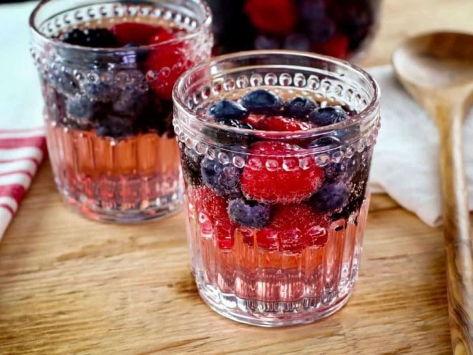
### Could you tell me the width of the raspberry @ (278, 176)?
The raspberry @ (278, 176): about 2.4 cm.

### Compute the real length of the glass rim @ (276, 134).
close to 8.5 cm

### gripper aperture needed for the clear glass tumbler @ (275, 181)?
Around 7.5 cm across.

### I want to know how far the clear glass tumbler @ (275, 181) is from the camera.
45.2 cm from the camera.

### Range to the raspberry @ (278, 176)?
That's 45.2 cm.

